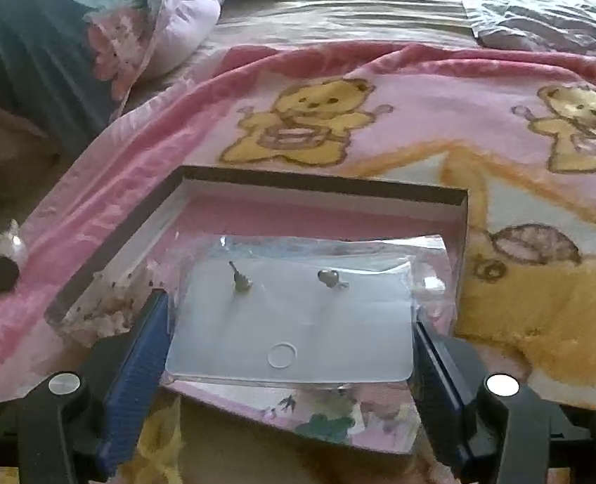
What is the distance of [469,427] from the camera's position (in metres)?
0.07

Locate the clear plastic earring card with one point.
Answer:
(294, 328)

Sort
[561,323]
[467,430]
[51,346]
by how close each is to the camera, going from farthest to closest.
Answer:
[51,346], [561,323], [467,430]

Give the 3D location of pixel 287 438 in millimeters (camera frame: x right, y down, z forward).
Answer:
(-5, 117, 237)

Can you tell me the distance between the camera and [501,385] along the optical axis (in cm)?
7.6

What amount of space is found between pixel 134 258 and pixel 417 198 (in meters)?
0.27

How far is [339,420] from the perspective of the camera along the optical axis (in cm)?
25.7

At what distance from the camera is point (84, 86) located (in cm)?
51.7

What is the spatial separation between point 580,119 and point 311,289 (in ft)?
1.61

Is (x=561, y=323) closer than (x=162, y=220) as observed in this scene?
Yes

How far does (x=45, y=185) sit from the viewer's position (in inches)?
23.36

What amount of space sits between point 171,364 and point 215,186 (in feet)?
1.18

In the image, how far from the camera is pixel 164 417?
0.812 ft

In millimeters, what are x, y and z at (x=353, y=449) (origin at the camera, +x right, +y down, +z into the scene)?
(30, 112, 212)

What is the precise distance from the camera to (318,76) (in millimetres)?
625

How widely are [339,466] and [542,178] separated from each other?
0.33 m

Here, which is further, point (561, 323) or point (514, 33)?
point (514, 33)

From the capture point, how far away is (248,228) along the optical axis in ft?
1.34
